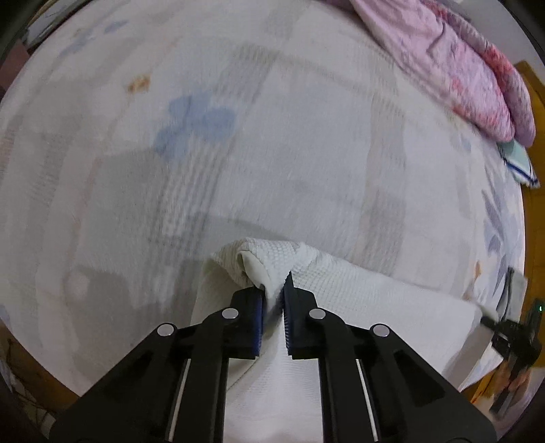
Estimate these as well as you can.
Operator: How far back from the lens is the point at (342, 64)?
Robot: Its depth is about 26.3 cm.
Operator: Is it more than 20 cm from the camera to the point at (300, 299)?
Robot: No
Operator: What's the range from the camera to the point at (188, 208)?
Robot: 18.4 cm, roughly.
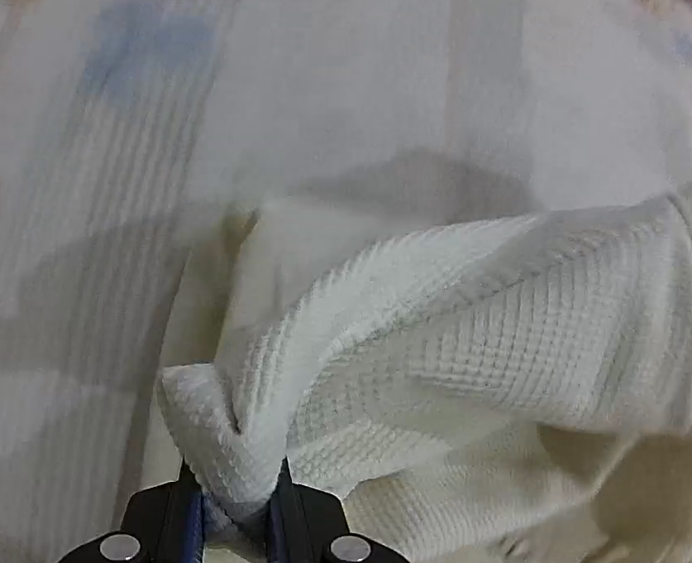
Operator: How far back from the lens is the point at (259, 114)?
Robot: Its depth is about 30.0 cm.
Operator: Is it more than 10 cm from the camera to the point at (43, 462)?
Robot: Yes
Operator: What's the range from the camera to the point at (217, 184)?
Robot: 28.6 cm, roughly.
